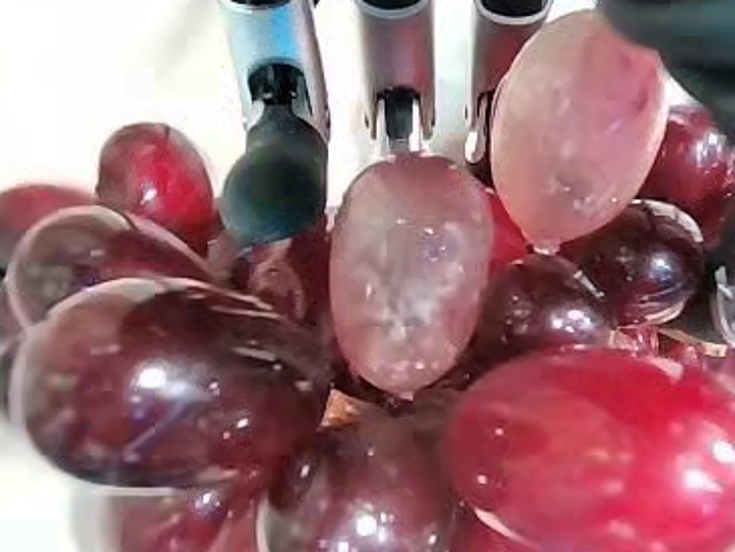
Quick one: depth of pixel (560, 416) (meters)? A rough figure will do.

0.07

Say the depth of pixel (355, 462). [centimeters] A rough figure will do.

8

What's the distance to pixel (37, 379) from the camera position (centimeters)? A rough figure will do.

7

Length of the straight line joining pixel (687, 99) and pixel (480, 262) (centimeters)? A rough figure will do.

5

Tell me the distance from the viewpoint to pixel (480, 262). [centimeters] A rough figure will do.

8

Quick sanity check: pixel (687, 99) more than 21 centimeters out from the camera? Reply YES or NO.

NO

